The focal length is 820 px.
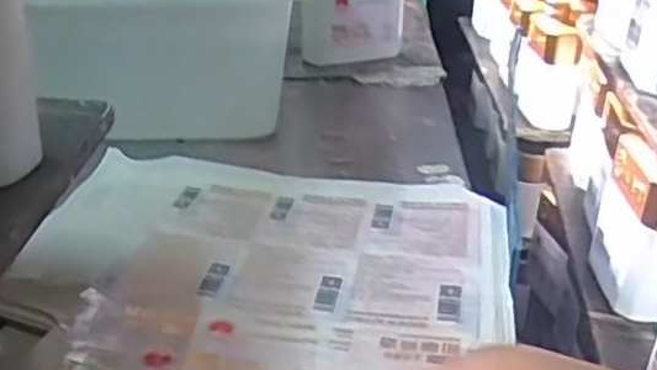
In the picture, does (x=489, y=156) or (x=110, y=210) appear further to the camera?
(x=489, y=156)

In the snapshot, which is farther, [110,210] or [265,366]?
[110,210]

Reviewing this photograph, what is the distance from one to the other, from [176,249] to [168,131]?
0.216m

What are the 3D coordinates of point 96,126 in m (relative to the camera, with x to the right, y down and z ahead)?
(-0.127, -0.032, 0.447)

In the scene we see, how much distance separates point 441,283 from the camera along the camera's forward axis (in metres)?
0.518

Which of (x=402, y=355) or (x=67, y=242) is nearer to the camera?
(x=402, y=355)

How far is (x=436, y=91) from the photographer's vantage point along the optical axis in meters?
0.824

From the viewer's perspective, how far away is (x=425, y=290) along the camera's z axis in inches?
20.05

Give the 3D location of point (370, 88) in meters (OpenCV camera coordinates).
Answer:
(0.043, -0.100, 0.860)

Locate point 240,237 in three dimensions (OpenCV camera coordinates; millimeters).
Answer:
(-61, 37, 574)

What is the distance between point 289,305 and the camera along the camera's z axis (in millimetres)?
502

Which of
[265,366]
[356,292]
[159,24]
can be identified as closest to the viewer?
[265,366]

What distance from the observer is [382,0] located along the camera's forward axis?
0.907 m

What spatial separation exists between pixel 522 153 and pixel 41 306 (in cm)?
83.9

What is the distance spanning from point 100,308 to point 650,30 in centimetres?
53.9

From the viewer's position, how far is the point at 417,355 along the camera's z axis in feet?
1.487

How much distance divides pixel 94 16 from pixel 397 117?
291mm

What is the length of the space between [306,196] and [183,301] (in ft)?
0.531

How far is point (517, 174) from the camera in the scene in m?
1.209

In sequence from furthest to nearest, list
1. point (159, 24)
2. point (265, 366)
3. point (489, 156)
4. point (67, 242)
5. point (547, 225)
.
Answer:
point (489, 156) > point (547, 225) > point (159, 24) > point (67, 242) > point (265, 366)

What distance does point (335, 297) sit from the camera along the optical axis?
50.6 centimetres

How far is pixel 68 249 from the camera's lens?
0.550m

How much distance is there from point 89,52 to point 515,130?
66.9cm
